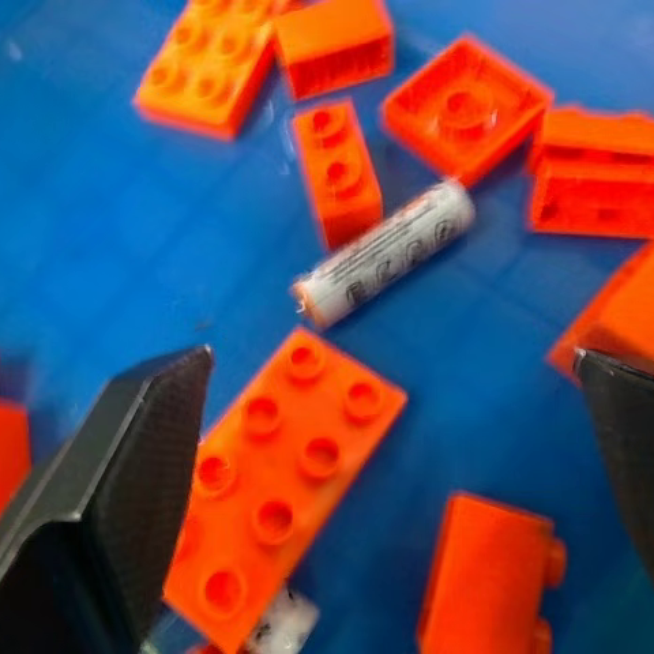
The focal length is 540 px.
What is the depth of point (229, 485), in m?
0.111
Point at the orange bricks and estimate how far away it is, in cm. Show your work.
Location: (284, 484)
Opposite edges: (176, 610), (349, 357)
Apparent size = √((349 − 176)² + (610 − 357)²) = 306 px
True size ≈ 6.3 cm
Depth = focal length × true size ÷ apparent size = 540 × 6.3 ÷ 306 = 11.1 cm
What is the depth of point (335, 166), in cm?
14.1
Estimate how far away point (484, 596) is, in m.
0.105
